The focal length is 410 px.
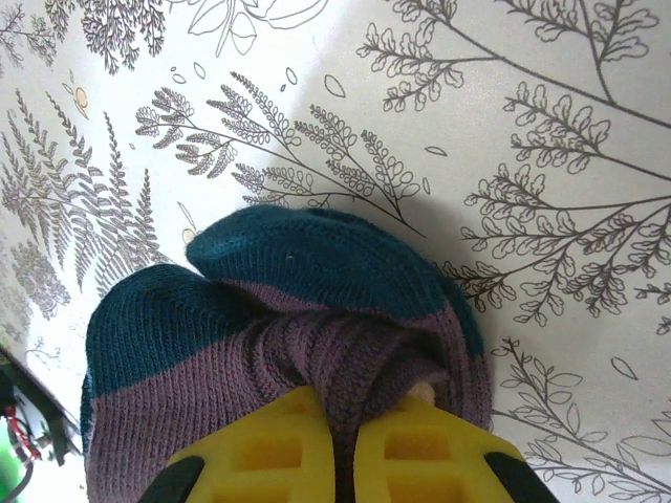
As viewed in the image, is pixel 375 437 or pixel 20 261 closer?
pixel 375 437

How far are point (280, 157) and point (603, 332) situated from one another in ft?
0.286

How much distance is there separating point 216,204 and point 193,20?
0.054 meters

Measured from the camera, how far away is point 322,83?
0.324ft

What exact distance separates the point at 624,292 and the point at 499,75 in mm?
48

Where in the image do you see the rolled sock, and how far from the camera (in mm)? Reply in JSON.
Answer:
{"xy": [284, 277], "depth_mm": 103}

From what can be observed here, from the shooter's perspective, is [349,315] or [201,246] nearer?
[349,315]

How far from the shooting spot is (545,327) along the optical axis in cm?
8.8

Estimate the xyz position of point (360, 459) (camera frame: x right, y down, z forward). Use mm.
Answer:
(3, 32, 62)

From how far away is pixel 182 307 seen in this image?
0.108 metres

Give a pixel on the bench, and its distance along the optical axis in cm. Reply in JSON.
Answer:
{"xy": [545, 157], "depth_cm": 7.7}

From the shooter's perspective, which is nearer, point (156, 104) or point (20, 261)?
point (156, 104)

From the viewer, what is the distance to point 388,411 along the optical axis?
0.076 meters

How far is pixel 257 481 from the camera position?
0.058 meters

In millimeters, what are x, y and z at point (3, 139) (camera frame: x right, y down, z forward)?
(-176, -59, 213)

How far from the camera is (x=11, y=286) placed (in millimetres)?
287

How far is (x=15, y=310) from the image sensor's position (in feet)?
0.982

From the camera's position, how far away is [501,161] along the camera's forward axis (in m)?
0.082

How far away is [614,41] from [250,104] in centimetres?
8.4
